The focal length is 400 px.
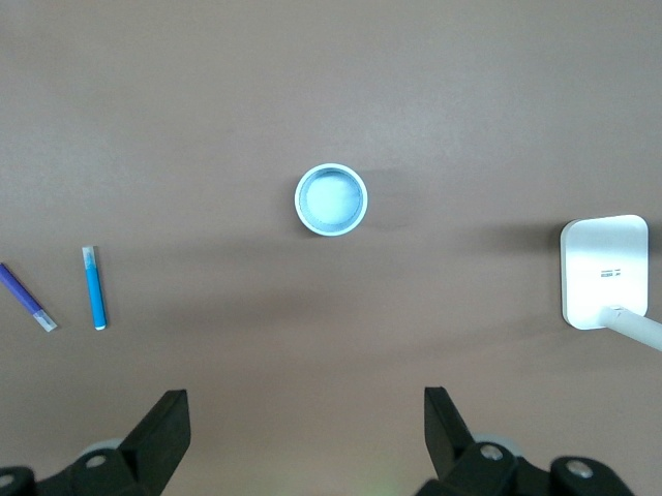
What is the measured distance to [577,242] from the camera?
58.3 cm

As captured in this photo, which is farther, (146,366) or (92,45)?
(146,366)

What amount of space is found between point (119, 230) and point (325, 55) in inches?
15.73

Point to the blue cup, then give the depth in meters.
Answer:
(332, 199), 0.579 meters

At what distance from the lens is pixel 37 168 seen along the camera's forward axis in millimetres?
590

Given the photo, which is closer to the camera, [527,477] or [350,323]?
[527,477]

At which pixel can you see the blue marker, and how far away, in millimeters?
[95,287], 609 millimeters

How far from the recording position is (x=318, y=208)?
0.580 metres

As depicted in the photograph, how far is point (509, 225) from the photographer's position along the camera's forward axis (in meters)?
0.592

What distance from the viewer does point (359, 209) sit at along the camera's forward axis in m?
0.532

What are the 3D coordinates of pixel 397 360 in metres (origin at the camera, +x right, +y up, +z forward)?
(0.101, -0.174, 0.631)

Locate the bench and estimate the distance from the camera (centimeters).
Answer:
[465,93], 56.1 centimeters

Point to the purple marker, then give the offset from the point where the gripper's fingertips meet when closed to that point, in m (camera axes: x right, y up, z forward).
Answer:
(26,296), offset (-0.467, -0.013, 0.452)

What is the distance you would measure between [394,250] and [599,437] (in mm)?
462

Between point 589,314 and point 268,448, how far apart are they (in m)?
0.551

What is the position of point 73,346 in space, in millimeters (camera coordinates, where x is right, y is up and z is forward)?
(-417, -156, 637)

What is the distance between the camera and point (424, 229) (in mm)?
595

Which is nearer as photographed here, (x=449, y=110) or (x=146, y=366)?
(x=449, y=110)

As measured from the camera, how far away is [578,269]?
1.936ft

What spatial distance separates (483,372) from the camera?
63.2 centimetres

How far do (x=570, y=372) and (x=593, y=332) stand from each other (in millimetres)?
73
